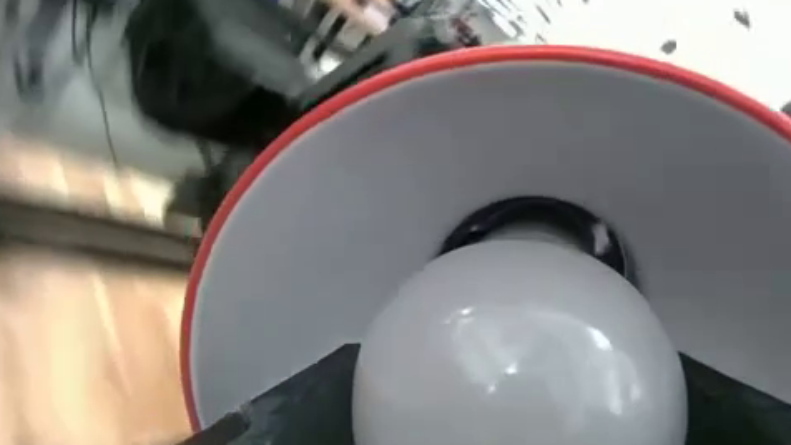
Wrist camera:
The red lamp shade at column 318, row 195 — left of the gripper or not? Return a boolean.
True
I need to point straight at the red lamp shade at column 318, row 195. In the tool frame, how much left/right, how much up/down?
3.9 cm to the left / 3.3 cm up
